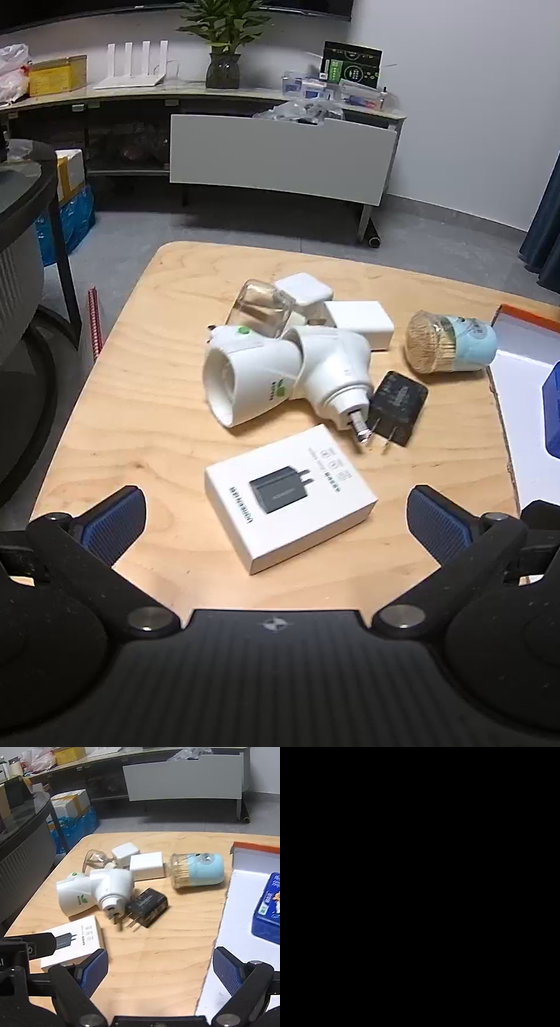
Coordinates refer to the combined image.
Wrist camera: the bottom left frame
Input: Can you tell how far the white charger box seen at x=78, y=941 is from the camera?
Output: Around 25.5 centimeters.
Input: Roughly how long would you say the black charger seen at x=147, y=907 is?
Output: Around 5.9 centimeters.
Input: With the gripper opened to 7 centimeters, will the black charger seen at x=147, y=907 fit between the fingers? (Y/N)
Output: Y.
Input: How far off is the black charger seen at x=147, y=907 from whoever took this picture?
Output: Around 28.9 centimeters.
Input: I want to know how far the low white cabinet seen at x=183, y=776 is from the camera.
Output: Around 104.4 centimeters.
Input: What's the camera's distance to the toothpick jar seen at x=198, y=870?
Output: Around 30.6 centimeters.
